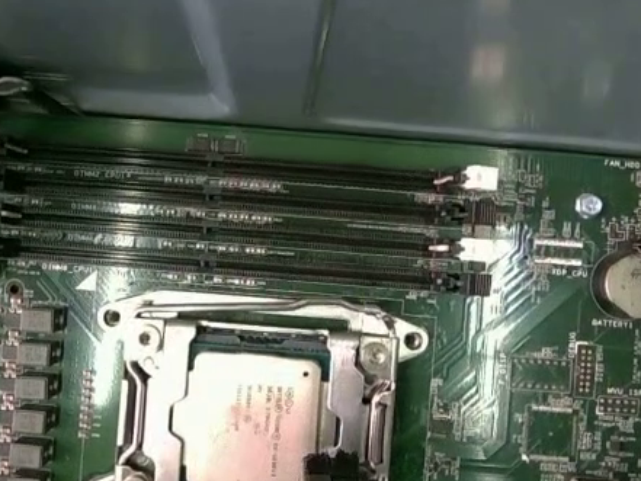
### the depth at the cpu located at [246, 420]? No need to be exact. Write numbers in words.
seven inches

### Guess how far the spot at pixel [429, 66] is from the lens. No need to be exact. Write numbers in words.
five inches

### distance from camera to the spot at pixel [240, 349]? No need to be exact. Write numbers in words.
seven inches

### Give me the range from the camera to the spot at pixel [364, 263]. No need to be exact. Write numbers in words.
seven inches

